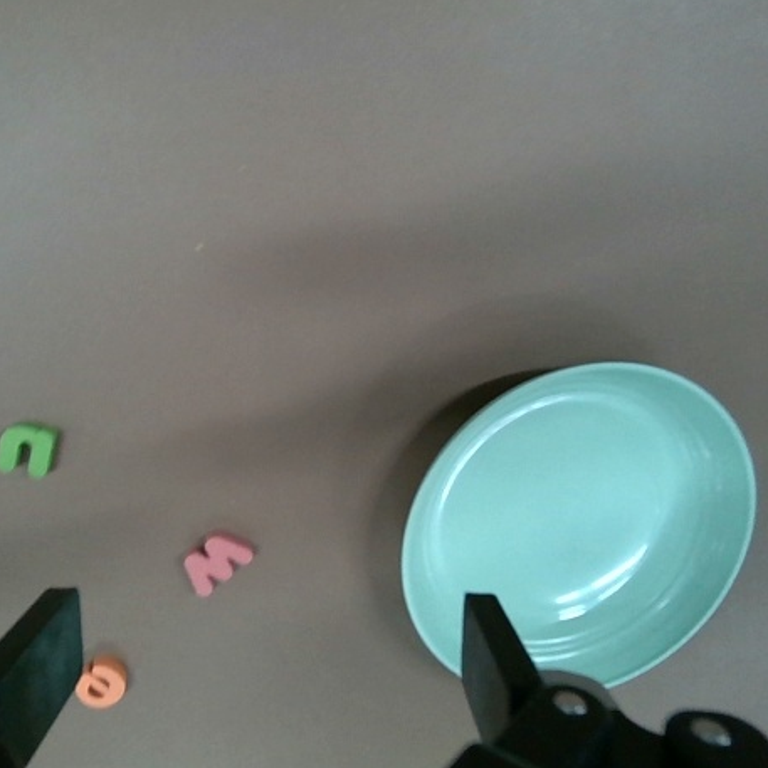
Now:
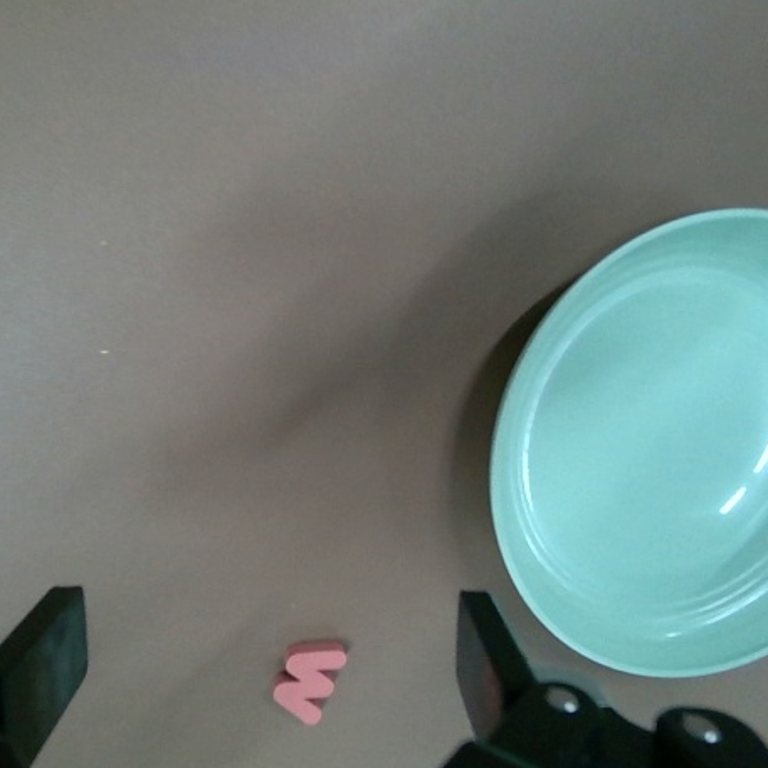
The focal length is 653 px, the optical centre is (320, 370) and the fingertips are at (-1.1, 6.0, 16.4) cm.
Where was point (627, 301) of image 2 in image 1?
[569, 406]
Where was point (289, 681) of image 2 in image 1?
[201, 555]
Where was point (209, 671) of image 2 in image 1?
[146, 520]
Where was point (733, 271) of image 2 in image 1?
[655, 419]
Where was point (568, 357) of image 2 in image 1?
[508, 429]
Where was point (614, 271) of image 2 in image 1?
[569, 380]
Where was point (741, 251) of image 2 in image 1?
[668, 406]
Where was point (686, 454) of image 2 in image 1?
[560, 538]
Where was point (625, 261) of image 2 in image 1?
[581, 376]
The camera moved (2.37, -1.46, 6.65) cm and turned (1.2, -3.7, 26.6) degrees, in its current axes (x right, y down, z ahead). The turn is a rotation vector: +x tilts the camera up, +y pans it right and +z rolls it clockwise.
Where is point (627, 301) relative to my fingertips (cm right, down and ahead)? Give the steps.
In image 1: (569, 406)
Lens distortion: small, but the shift is too small to rely on once the turn is undone
Depth by eye ≈ 26.3 cm
Right of the camera = (x - centre x) · depth / focal length = (627 - 320) · 26.3 / 653 = 12.4 cm
Down from the camera = (y - centre y) · depth / focal length = (301 - 370) · 26.3 / 653 = -2.8 cm
Offset = (right, down, depth) - fingertips = (12.4, -2.8, 26.3) - (-1.1, 6.0, 16.4) = (13.5, -8.8, 9.9) cm
Is that point where the fingertips would close? no
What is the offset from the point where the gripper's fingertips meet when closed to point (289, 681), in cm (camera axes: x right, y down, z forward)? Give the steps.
In image 1: (201, 555)
Lens distortion: small
Corrected for the turn = (201, 555) rotated by (-1.2, 3.7, -26.6) degrees = (340, 593)
Disparity in y = 593 - 681 = -88 px
Pixels from centre = 593 - 370 = 223 px
Depth = (focal length · move down - pixels from centre · move ahead) / disparity = (653 · (-1.46) - 223 · 6.65) / (-88) = (-953.38 - 1482.95) / (-88) = -2436.33 / (-88) = 27.7 cm
Right of the camera ≈ -1.3 cm
Down from the camera ≈ 13.3 cm
Offset = (right, down, depth) - fingertips = (-1.3, 13.3, 27.7) - (-1.1, 6.0, 16.4) = (-0.2, 7.3, 11.3) cm
Is that point where the fingertips would close? no
